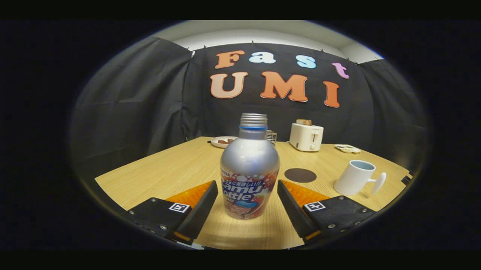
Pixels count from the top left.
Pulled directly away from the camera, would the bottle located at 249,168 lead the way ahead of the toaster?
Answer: no
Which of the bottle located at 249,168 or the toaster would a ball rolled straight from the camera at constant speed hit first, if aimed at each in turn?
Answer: the bottle
